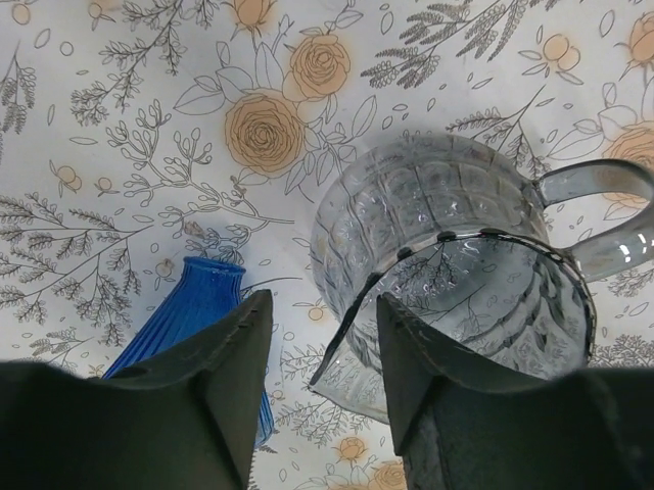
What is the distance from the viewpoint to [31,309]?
24.0cm

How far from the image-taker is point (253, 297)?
0.134m

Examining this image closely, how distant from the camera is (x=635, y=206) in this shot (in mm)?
197

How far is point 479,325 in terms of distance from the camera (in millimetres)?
226

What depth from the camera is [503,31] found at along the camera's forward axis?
17.2 cm

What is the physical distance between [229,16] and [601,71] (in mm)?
168

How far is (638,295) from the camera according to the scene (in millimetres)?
214

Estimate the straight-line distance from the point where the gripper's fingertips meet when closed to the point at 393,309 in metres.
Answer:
0.037

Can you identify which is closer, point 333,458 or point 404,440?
point 404,440

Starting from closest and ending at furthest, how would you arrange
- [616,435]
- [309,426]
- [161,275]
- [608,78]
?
[616,435], [608,78], [161,275], [309,426]

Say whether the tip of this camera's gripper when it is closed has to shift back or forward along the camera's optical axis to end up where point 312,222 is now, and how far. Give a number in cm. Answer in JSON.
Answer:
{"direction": "forward", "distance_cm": 5.9}

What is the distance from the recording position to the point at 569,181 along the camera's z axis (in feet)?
0.544

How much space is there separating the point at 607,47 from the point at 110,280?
276 millimetres

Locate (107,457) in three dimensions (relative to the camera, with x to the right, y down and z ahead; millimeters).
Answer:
(-25, 23, 44)

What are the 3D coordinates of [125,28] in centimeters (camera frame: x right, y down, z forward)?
(-9.3, -10.1, 18.0)

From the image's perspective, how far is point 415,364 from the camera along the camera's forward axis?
0.269ft

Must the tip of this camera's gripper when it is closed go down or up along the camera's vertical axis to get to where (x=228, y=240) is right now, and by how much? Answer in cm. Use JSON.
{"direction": "up", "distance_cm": 2.4}

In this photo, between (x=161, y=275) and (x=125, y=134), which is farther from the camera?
(x=161, y=275)

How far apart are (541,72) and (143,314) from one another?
24.5 cm

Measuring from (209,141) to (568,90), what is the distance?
17.0 centimetres

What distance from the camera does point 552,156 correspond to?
19.0 centimetres

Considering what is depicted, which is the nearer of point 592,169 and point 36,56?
point 592,169

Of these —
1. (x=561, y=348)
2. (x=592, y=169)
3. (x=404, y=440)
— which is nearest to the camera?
(x=404, y=440)

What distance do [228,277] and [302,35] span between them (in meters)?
0.118

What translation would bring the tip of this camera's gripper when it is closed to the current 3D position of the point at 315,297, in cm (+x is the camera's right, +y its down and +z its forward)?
(-0.6, 0.8, 7.6)

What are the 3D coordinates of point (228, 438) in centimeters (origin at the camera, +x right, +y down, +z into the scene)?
(-2.1, 3.9, 8.2)

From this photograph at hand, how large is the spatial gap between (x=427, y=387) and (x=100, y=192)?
8.02 inches
